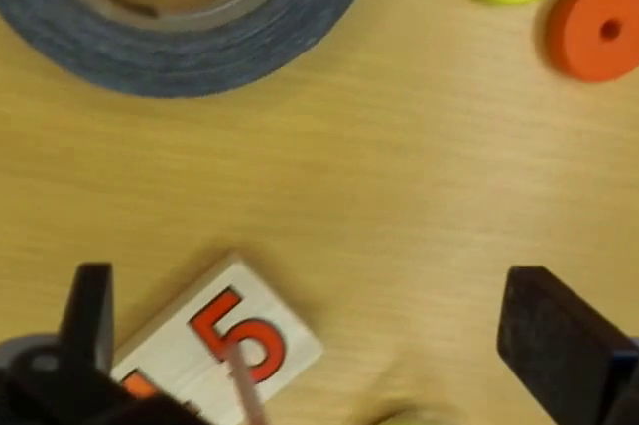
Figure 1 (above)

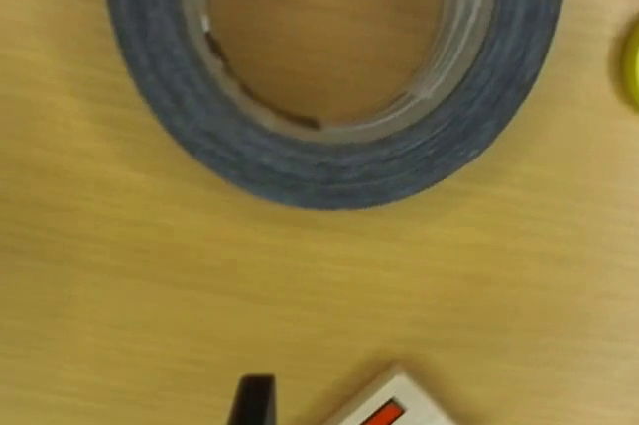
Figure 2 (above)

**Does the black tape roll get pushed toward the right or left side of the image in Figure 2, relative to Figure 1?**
right

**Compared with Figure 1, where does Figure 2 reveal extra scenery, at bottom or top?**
top

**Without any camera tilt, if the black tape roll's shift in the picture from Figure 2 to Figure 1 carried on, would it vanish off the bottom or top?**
top

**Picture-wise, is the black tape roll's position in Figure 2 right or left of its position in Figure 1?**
right

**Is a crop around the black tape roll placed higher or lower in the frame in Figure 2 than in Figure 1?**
lower

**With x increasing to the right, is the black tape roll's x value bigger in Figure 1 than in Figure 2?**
no

